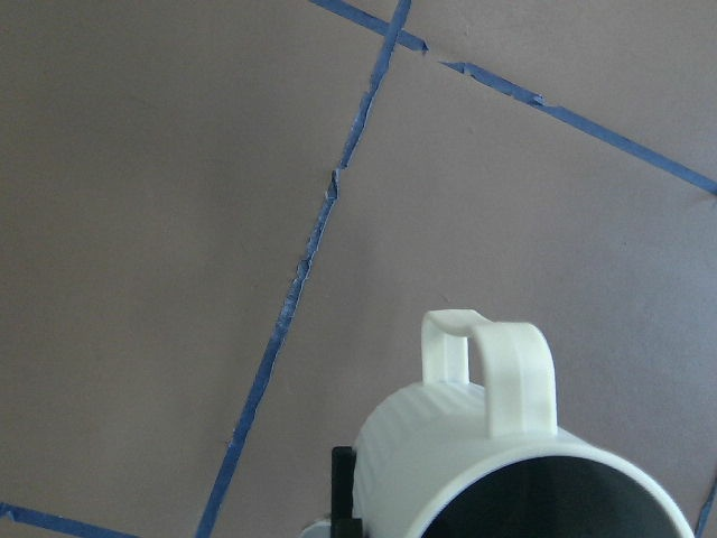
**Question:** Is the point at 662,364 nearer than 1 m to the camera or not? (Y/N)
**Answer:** Y

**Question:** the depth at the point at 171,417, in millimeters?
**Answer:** Roughly 356 mm.

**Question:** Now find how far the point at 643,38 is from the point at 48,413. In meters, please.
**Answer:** That's roughly 0.516 m.

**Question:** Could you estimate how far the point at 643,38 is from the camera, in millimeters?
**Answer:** Roughly 411 mm from the viewpoint.

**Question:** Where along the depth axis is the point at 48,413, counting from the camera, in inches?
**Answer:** Roughly 13.4 in.

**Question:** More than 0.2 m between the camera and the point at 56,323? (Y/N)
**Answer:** Y

